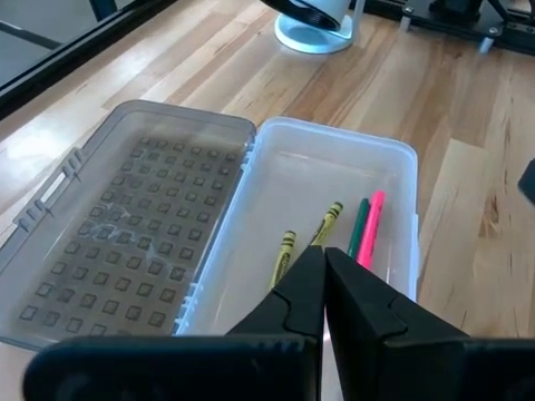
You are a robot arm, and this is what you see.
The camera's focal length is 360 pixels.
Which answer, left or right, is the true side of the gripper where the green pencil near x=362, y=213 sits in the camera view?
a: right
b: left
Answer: a
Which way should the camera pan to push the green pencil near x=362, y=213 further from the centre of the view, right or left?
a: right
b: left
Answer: b
